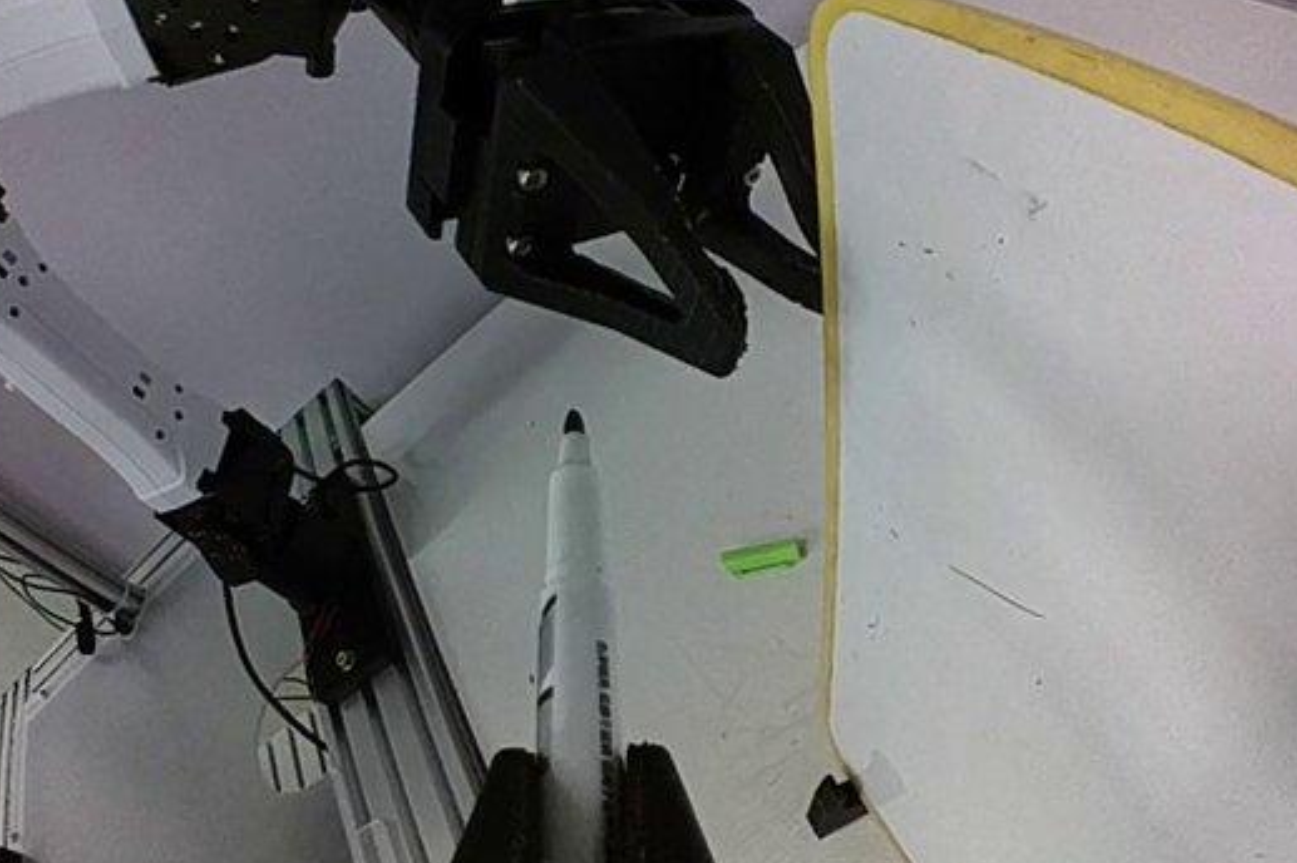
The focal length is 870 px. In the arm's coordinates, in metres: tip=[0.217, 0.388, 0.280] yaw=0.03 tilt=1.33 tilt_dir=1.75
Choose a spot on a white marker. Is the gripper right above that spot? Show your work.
White marker: at (583, 620)
Where the gripper would land: (605, 776)
Offset right in the image ~ 0.000 m
Offset up in the image ~ 0.020 m
Image right, in the arm's axes = (cos(yaw), sin(yaw)) = (cos(0.03), sin(0.03)) = (1.000, 0.030)
Image up, in the arm's axes = (-sin(yaw), cos(yaw)) = (-0.030, 1.000)
Move = offset right * image right + offset up * image up = 0.000 * (1.000, 0.030) + 0.020 * (-0.030, 1.000) = (-0.001, 0.020) m
Target = tip + move = (0.217, 0.388) + (-0.001, 0.020) = (0.216, 0.408) m
Length of the move = sqrt((-0.001)**2 + 0.020**2) = 0.02002 m
Lined up (within 0.02 m)? 0.02002 >= 0.02, so no
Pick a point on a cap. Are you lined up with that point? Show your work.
Cap: at (761, 558)
Where the gripper would land: (605, 776)
Offset right in the image ~ -0.063 m (as if seen from straight overhead; perspective puts the point's pixel right of the landing spot)
Offset up in the image ~ 0.204 m
Image right, in the arm's axes = (cos(yaw), sin(yaw)) = (cos(0.03), sin(0.03)) = (1.000, 0.030)
Image up, in the arm's axes = (-sin(yaw), cos(yaw)) = (-0.030, 1.000)
Move = offset right * image right + offset up * image up = -0.063 * (1.000, 0.030) + 0.204 * (-0.030, 1.000) = (-0.069, 0.202) m
Target = tip + move = (0.217, 0.388) + (-0.069, 0.202) = (0.148, 0.590) m
Length of the move = sqrt((-0.069)**2 + 0.202**2) = 0.213 m
Lined up (within 0.02 m)? 0.213 >= 0.02, so no
